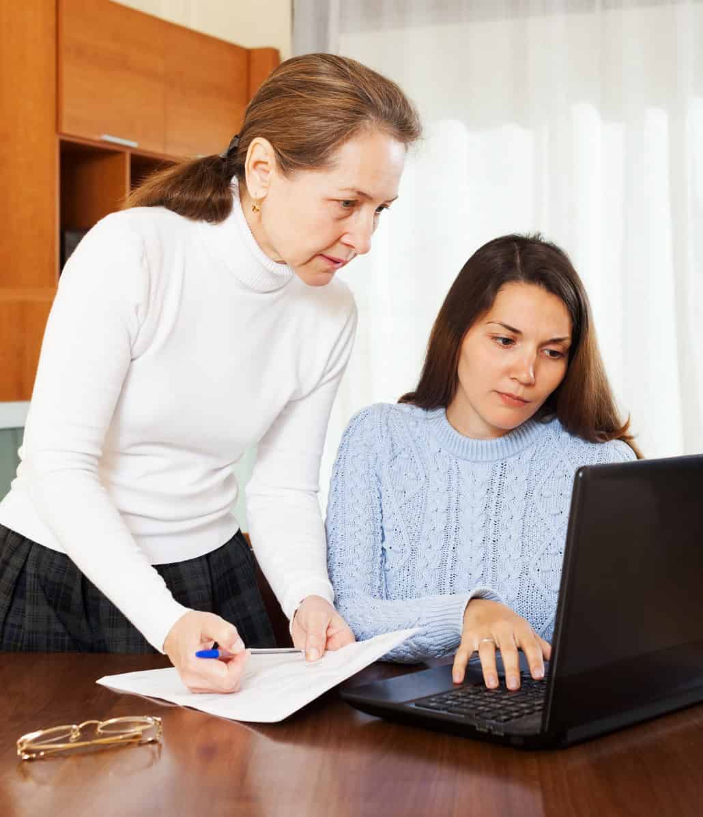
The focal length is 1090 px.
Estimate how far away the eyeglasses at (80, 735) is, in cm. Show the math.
Edge pixels: (16, 747), (162, 725)
True size ≈ 12.3 cm
Apparent size = √((162 − 16)² + (747 − 725)²) = 148 px
Depth = focal length × true size / apparent size = 1090 × 12.3 / 148 = 90.6 cm
